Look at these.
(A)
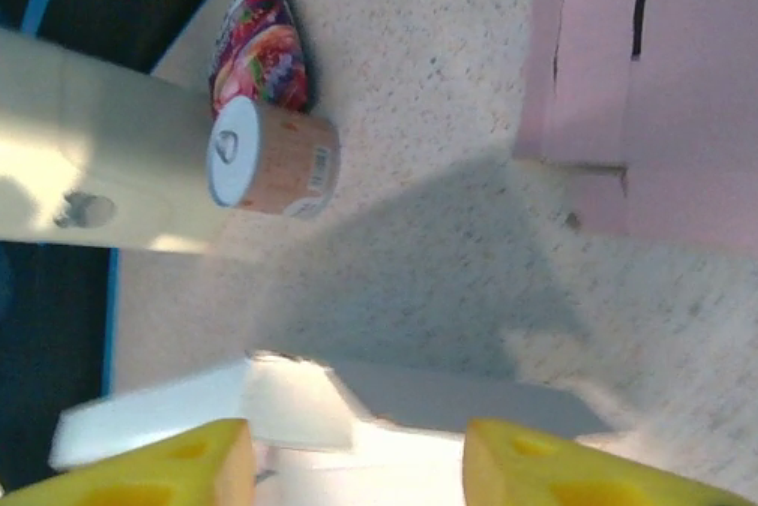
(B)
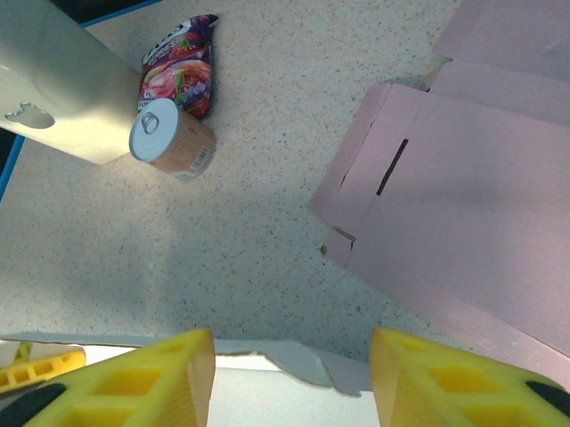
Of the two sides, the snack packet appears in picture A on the left.
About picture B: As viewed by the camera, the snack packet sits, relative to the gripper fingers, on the left.
